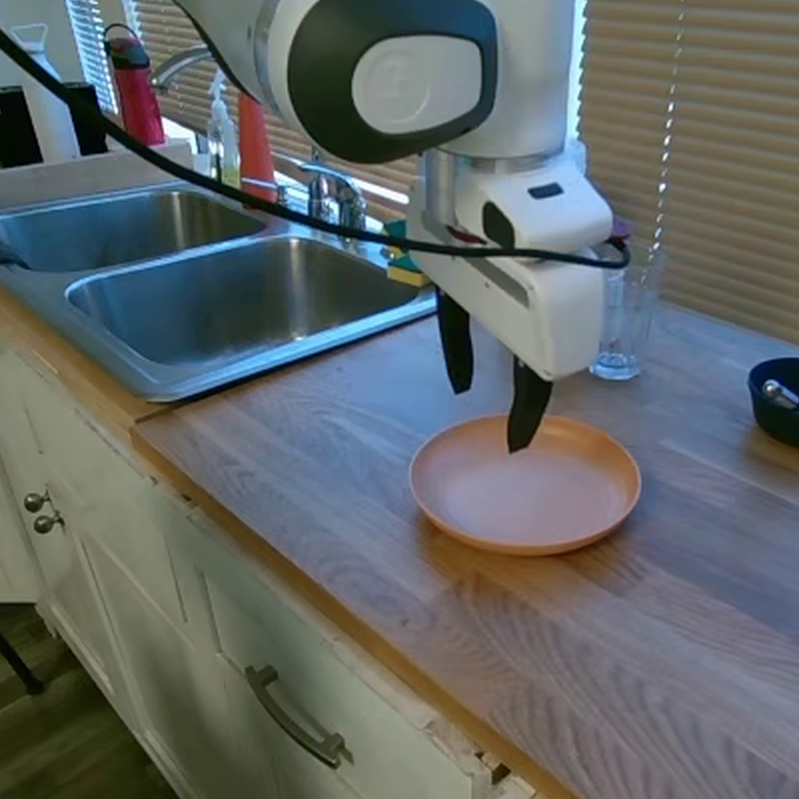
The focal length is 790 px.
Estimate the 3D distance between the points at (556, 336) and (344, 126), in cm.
16.3
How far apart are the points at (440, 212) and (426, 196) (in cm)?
7.6
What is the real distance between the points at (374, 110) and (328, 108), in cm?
2.2
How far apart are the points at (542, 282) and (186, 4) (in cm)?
24.6
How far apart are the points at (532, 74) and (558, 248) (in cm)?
9.2
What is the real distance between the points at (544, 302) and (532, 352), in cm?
4.8
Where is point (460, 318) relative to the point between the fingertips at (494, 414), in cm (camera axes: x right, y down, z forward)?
-2.6, -7.2, -1.8
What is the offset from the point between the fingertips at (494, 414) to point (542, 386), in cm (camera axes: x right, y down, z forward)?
3.1, -1.7, -7.8
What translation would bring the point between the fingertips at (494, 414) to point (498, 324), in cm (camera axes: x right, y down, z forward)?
0.1, -5.7, -9.5
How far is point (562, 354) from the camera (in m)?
0.466
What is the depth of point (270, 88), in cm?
39.9
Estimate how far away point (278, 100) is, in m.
0.398
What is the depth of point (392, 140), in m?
0.387
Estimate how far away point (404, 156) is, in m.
0.406
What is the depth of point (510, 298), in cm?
49.3
